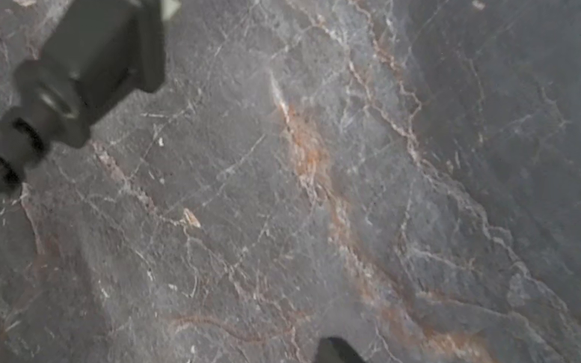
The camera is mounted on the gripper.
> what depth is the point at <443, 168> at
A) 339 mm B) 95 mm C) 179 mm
C
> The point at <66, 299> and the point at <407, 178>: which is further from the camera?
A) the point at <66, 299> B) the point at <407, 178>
B
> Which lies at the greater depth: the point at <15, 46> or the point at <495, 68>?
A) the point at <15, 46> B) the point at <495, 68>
B
